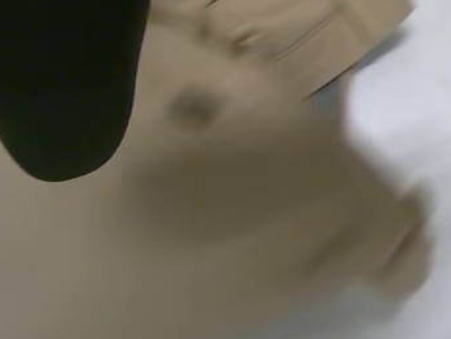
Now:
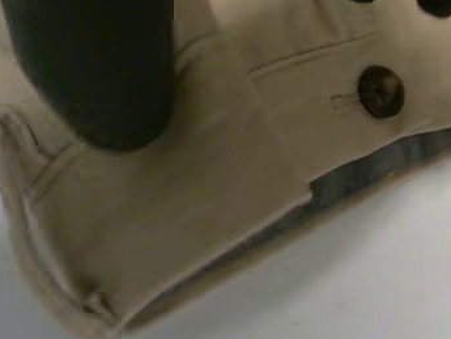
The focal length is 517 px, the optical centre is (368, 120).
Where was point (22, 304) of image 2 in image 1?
out of view
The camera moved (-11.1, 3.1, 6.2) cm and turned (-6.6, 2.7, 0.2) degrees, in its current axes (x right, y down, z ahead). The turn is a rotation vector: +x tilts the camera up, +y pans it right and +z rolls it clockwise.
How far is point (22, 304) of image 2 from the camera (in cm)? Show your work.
In image 1: out of view, so can't triangulate
Estimated depth ≈ 12.0 cm
